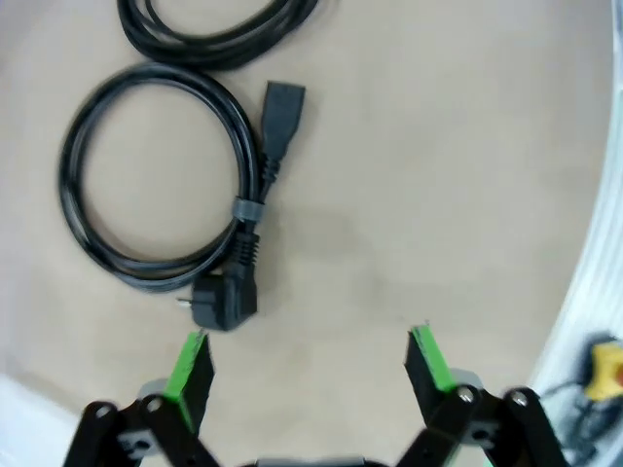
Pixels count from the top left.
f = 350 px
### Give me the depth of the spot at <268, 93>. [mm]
193mm.

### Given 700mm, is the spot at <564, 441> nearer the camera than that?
Yes.

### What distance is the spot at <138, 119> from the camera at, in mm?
Estimated at 212mm.

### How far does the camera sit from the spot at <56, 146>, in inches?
That's 8.5in.

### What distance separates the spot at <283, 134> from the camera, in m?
0.199m from the camera.

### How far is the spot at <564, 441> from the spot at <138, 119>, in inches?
Estimated: 28.4in.

